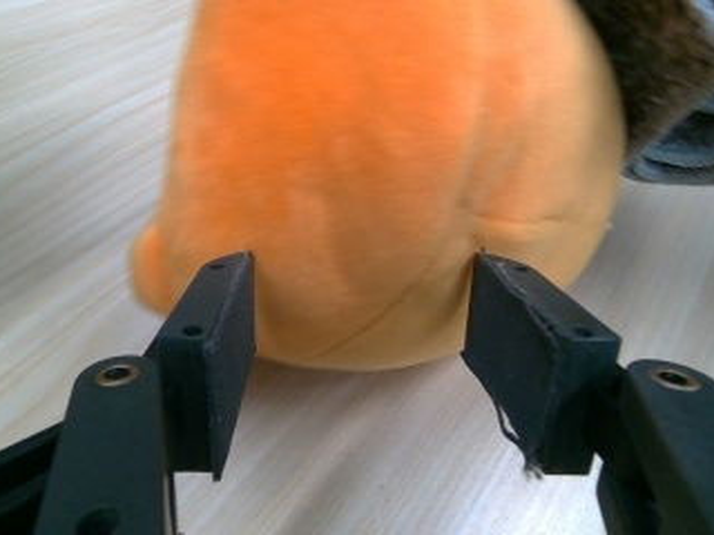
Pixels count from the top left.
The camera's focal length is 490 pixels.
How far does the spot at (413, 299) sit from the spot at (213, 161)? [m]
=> 0.054
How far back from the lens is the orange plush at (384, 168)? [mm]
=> 112
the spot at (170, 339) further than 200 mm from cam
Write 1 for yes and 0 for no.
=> 0
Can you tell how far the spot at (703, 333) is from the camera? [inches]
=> 7.8
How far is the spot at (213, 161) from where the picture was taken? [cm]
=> 10.7
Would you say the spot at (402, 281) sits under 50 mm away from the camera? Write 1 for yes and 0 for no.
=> 0
